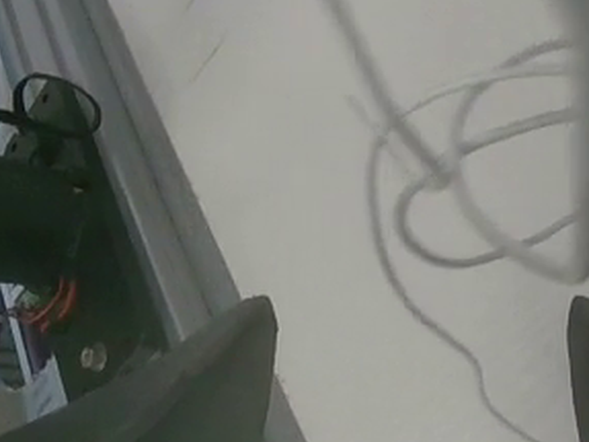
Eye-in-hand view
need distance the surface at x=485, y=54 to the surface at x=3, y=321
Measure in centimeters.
35.1
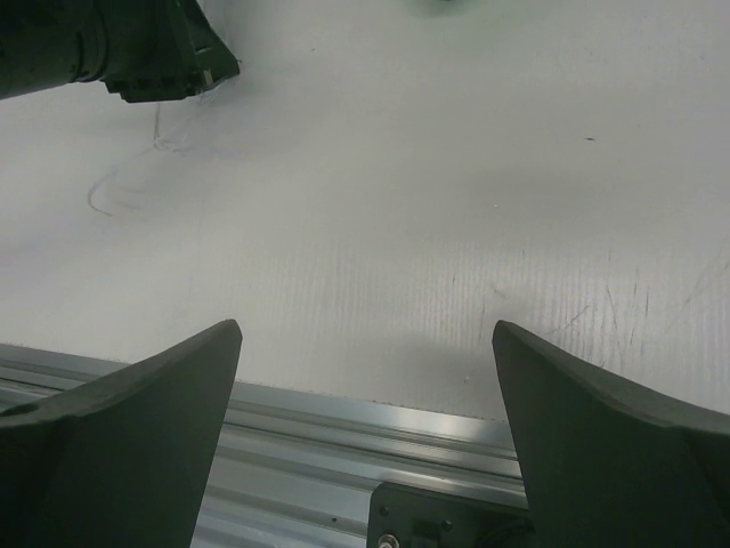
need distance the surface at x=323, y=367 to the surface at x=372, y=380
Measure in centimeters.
3.7
